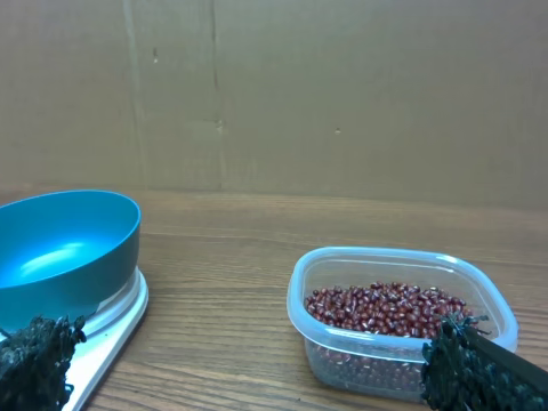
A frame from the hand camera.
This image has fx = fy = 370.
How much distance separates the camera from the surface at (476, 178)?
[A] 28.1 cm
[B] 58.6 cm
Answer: [B] 58.6 cm
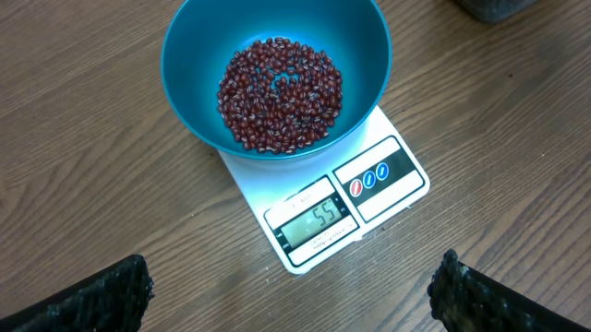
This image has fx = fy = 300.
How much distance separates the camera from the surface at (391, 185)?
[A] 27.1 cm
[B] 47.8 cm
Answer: [A] 27.1 cm
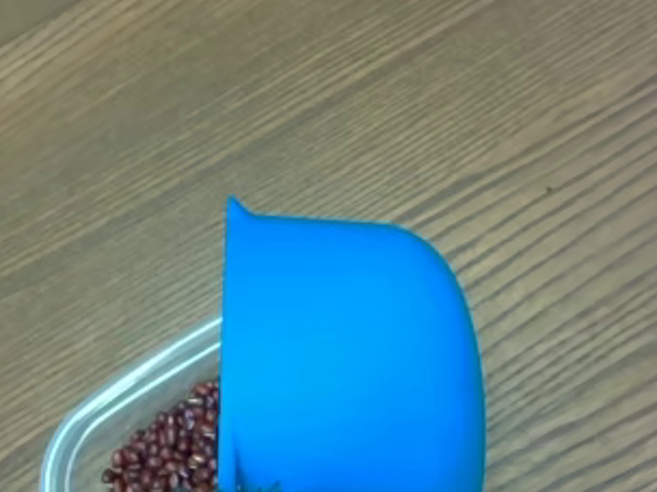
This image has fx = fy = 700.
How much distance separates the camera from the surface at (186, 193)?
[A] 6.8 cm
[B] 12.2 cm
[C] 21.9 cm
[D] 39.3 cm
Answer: [D] 39.3 cm
